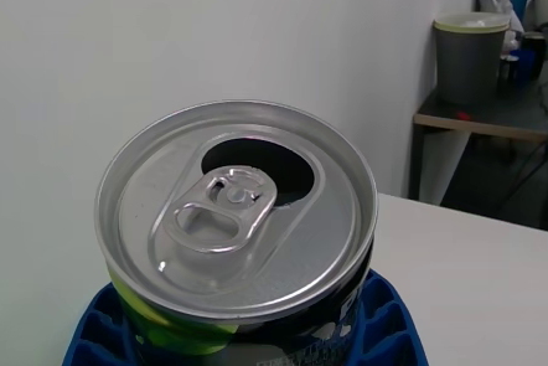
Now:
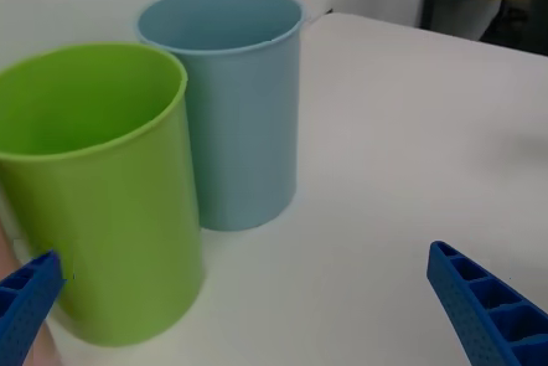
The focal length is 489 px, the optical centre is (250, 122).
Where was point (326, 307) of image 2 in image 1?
out of view
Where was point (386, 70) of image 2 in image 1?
[406, 273]
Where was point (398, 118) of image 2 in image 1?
[440, 363]
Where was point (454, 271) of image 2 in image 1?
on the gripper
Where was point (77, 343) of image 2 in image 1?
out of view
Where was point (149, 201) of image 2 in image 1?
out of view
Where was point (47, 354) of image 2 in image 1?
out of view
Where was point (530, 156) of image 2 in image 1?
out of view
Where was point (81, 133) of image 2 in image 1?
out of view
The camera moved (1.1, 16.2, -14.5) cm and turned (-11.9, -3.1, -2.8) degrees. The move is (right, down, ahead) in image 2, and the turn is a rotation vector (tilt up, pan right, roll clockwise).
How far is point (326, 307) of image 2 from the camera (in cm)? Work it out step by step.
Match in image 1: out of view, so can't triangulate
Depth by eye ≈ 45.3 cm
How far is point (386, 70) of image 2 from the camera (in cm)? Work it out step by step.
Match in image 1: (406, 273)
Lens distortion: small
Corrected for the turn = (406, 273) rotated by (11.9, 3.1, 2.8) degrees = (423, 177)
Shift in y = 177 - 70 = 107 px
Pixels from centre = 177 - 122 = 55 px
Depth = (focal length · move down - pixels from centre · move ahead) / shift = (489 · 16.2 - 55 · (-14.5)) / 107 = (7921.8 - (-797.5)) / 107 = 8719.3 / 107 = 81.5 cm
